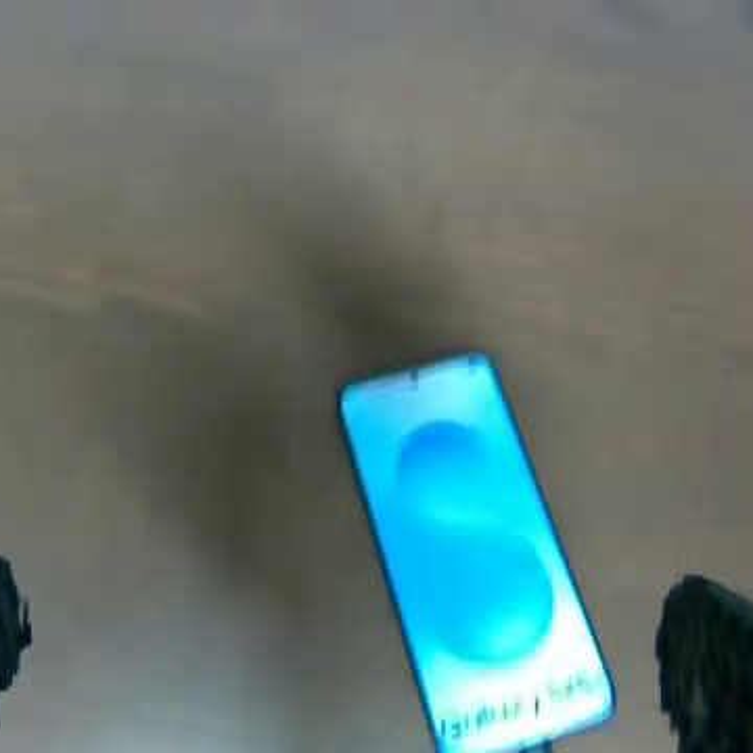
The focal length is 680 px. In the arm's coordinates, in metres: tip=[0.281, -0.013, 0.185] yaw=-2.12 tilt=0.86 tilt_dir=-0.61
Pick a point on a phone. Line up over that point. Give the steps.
Phone: pixel (494, 624)
Where the gripper would land: (302, 650)
Gap right in the picture ≈ 0.076 m
Gap up in the picture ≈ 0.009 m
Picture right, in the arm's axes = (cos(yaw), sin(yaw)) = (cos(-2.12), sin(-2.12)) = (-0.522, -0.853)
Picture up, in the arm's axes = (-sin(yaw), cos(yaw)) = (0.853, -0.522)
Move = gap right × picture right + gap up × picture up = 0.076 × (-0.522, -0.853) + 0.009 × (0.853, -0.522) = (-0.032, -0.070) m
New position = tip + move = (0.281, -0.013) + (-0.032, -0.070) = (0.249, -0.083) m
Distance to move = √((-0.032)² + (-0.070)²) = 0.077 m
Already lined up (within 0.02 m)? 0.077 ≥ 0.02, so no
